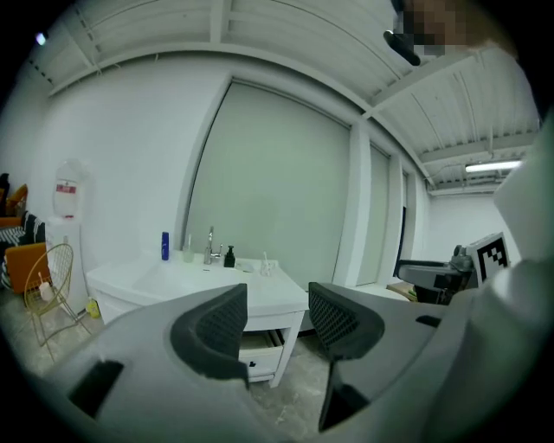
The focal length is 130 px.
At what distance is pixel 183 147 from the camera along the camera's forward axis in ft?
2.386

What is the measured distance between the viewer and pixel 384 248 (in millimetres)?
1657

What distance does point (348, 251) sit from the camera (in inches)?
50.81

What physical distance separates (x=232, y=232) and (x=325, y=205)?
943mm

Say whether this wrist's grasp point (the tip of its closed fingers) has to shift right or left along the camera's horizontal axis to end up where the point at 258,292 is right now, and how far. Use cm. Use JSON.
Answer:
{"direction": "left", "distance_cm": 10.4}

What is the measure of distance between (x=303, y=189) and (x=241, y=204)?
59.6 cm

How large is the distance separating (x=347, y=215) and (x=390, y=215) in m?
1.013

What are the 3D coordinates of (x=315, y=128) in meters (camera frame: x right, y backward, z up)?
(0.425, -1.280, 1.053)

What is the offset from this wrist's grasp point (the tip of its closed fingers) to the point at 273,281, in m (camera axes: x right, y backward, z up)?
(-0.034, -0.626, -0.313)

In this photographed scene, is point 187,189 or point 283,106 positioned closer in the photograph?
point 187,189

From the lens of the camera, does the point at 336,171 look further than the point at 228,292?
Yes

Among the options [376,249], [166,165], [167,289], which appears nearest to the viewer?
[167,289]

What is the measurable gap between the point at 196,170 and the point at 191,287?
0.835 m

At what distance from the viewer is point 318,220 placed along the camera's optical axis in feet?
4.215

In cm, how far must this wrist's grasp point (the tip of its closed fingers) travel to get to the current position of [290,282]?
72.0

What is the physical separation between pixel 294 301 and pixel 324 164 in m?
1.317

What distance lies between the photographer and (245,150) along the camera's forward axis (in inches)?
40.71

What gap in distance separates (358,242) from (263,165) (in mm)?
1242

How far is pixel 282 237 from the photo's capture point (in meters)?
1.156

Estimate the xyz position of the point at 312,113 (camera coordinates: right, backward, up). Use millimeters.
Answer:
(414, -1276, 1278)

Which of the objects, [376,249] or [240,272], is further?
[376,249]

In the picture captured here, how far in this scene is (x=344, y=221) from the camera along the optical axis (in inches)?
55.58

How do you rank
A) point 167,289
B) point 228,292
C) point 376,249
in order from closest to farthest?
point 228,292 < point 167,289 < point 376,249

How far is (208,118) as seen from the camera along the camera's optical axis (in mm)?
823

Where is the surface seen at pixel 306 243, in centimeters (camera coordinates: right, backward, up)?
(27.8, -124.3, -22.6)

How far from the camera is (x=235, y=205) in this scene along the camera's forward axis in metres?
1.014

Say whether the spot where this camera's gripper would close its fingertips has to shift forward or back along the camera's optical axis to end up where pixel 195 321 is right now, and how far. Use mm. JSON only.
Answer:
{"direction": "back", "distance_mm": 65}
